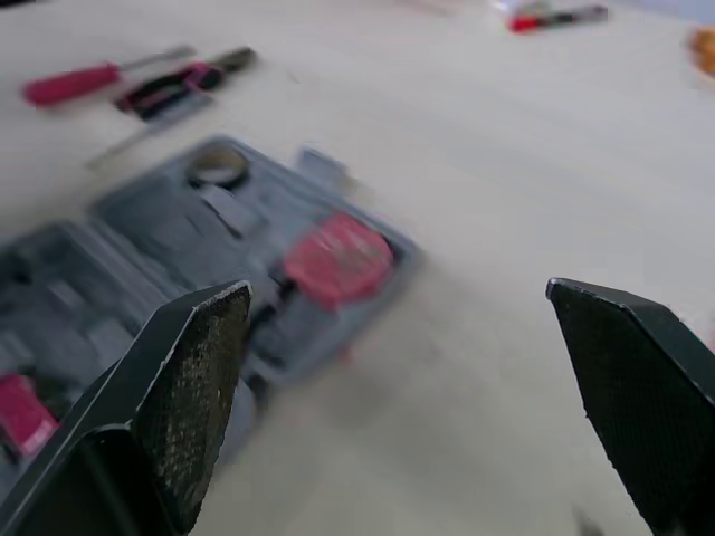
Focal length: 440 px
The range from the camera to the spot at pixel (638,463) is 70 millimeters.
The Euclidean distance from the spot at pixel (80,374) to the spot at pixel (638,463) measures 246 millimeters.
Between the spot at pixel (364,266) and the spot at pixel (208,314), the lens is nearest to the spot at pixel (208,314).
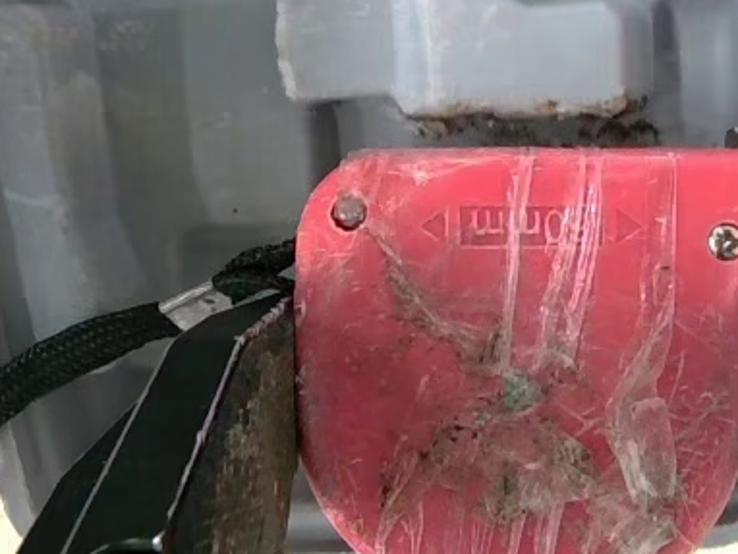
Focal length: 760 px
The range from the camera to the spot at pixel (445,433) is 91 millimeters.
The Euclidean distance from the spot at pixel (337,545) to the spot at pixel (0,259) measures 61 millimeters.
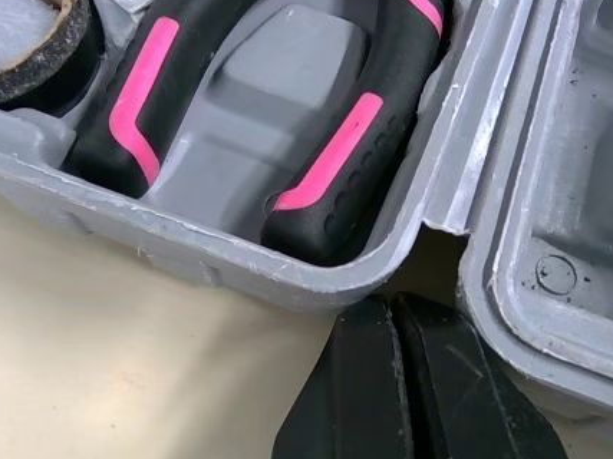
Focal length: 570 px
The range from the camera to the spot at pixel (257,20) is 118 millimeters.
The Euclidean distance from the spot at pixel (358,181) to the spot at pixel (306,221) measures 11 millimeters.
